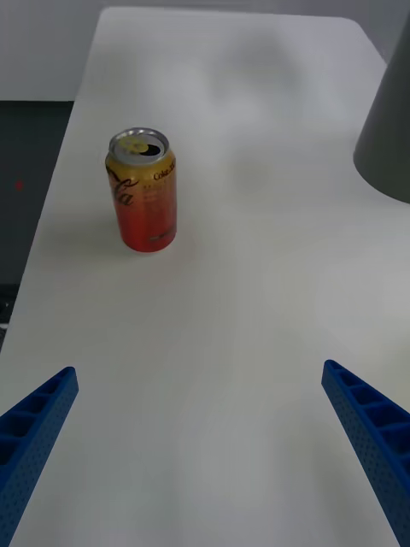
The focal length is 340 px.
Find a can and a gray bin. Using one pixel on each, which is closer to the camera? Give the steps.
Can: at (142, 192), depth ≈ 30.6 cm
Gray bin: at (389, 144), depth ≈ 43.1 cm
Compare the depths: 30.6 < 43.1
Closer: can
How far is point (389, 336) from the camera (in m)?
0.349
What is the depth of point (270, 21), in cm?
80.4
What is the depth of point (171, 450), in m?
0.273
